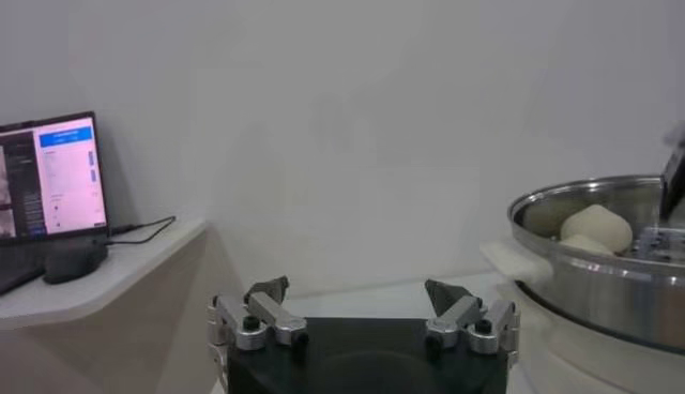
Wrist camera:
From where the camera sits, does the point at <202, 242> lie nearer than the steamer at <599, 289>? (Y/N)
N.
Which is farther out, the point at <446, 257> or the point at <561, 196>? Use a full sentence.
Between the point at <446, 257> and the point at <561, 196>, the more distant from the lens is the point at <446, 257>.
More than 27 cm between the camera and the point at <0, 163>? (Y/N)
Y.
